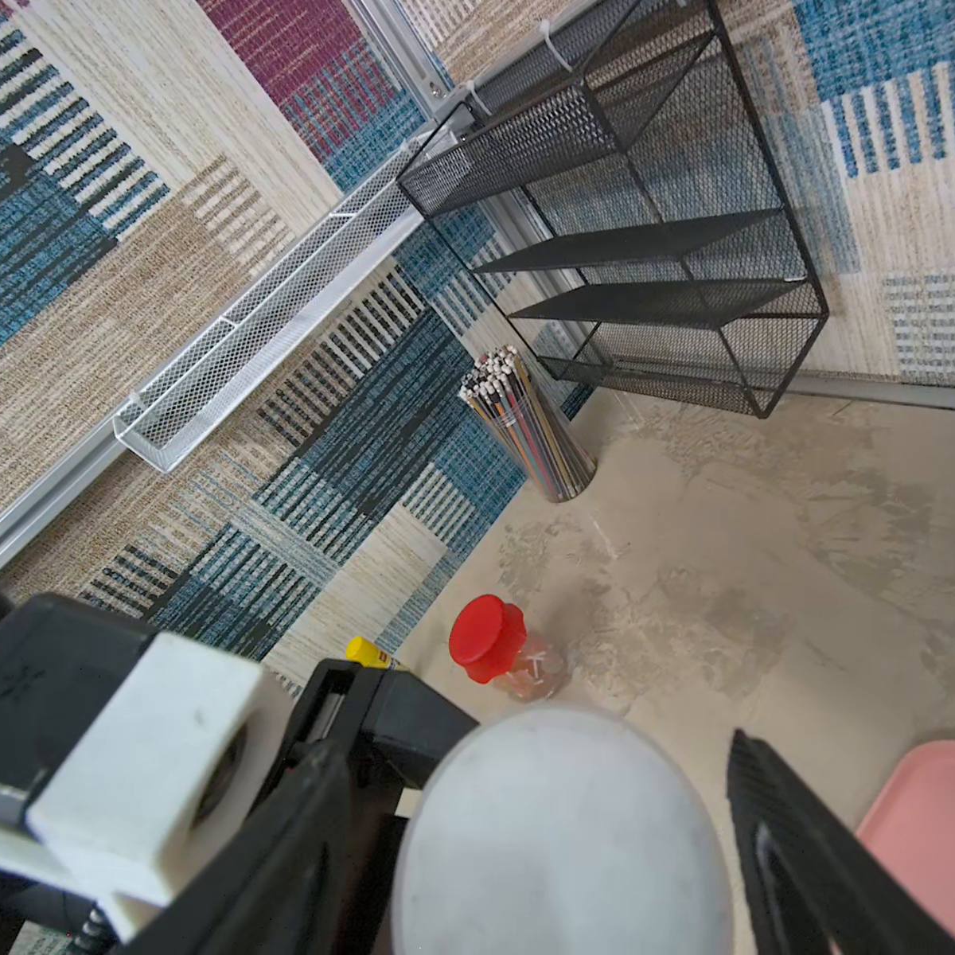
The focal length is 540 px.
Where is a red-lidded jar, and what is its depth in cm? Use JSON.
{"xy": [504, 658], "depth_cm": 47.5}
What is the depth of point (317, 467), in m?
0.68
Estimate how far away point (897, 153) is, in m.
0.40
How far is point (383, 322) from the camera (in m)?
0.69
